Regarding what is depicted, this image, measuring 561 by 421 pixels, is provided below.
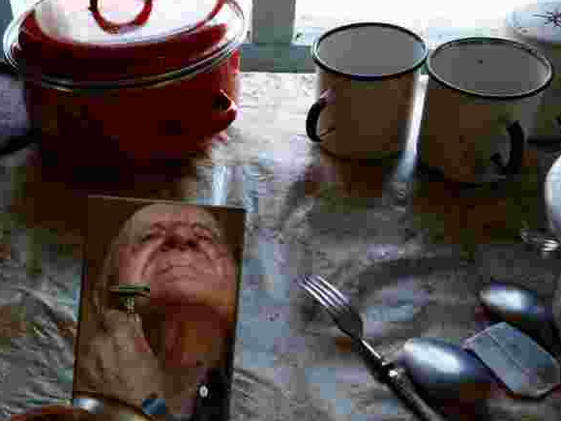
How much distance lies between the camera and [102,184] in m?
0.80

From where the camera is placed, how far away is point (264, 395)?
595 millimetres

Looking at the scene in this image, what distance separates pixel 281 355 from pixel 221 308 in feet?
0.29

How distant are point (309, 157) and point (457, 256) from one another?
0.22m

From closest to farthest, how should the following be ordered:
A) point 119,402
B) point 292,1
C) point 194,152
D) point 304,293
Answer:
point 119,402, point 304,293, point 194,152, point 292,1

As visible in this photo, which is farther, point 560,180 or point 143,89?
point 143,89

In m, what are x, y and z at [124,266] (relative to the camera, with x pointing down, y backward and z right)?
(0.04, -0.57, -0.12)

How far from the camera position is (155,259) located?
574 mm

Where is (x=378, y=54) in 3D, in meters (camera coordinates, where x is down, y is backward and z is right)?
(-0.18, -0.86, 0.11)

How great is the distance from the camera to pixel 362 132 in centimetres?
82

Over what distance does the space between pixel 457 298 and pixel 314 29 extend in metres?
0.72

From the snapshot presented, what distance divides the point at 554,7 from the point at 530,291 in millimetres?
344

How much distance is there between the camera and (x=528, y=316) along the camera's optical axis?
2.14 feet

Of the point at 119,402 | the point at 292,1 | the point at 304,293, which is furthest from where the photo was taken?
the point at 292,1

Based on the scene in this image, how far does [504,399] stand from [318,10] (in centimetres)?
87

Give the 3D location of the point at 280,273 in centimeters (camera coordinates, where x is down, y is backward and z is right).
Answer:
(6, -71, 0)

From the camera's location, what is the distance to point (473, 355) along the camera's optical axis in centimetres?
62

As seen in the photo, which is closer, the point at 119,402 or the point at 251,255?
the point at 119,402

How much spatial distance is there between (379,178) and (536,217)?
0.17 m

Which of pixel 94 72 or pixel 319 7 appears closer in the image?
pixel 94 72

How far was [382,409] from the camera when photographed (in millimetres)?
586

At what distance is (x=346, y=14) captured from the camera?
1.31 metres

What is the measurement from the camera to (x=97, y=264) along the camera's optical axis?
57cm
